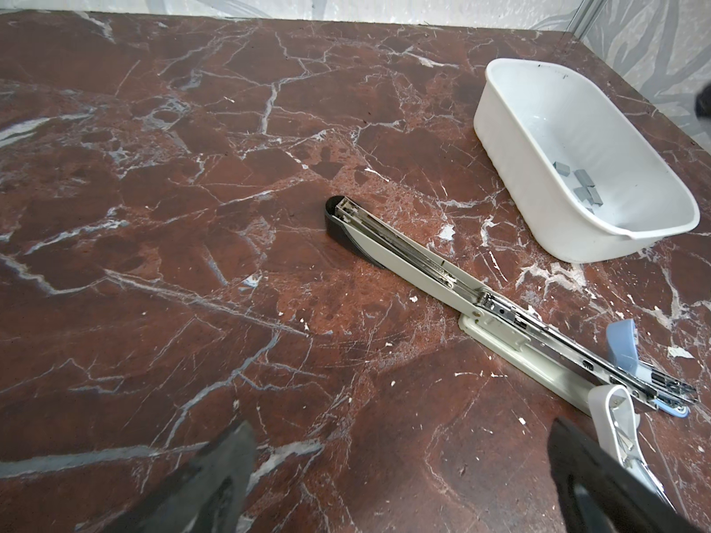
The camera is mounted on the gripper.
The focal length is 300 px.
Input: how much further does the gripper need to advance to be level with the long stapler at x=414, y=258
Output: About 15.2 cm.
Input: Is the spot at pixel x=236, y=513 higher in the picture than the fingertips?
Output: No.
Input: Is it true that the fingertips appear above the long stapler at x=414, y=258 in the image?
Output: No.
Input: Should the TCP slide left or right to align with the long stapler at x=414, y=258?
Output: Right.
